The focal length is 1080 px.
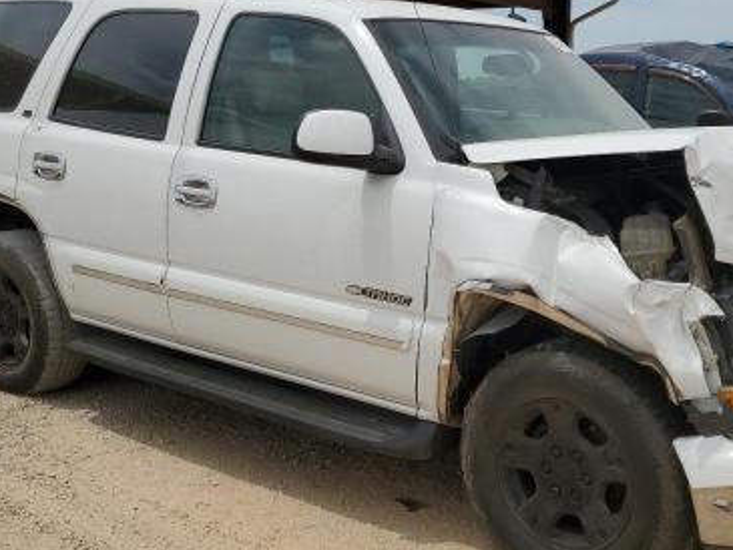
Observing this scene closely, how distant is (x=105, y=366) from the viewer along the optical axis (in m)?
4.85

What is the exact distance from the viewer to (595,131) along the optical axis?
422 cm

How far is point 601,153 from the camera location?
11.1 feet

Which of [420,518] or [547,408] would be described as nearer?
[547,408]

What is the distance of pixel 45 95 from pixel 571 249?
9.50ft

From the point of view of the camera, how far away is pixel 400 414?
3.85m

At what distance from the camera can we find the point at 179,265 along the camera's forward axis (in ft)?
14.5

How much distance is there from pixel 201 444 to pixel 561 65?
91.0 inches

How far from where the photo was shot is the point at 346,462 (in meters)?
4.60

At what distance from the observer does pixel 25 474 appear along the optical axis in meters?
4.43

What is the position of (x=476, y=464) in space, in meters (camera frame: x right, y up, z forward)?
(0.37, -0.63, 3.55)

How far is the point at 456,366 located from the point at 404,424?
0.37 meters

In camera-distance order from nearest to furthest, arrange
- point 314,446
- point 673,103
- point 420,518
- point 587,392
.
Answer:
point 587,392 < point 420,518 < point 314,446 < point 673,103

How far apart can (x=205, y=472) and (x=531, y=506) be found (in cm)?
157

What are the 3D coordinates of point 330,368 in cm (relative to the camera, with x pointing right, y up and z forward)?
(-13, -34, 398)

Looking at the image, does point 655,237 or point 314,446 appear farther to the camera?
point 314,446

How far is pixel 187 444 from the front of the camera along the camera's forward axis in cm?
481

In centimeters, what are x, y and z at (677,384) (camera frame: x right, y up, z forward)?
(88, -31, 300)

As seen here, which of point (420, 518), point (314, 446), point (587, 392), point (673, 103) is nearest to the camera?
point (587, 392)

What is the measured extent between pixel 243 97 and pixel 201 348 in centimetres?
104

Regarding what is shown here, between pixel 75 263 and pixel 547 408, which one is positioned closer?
pixel 547 408

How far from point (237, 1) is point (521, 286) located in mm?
1847

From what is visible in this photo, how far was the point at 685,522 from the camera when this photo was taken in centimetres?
309
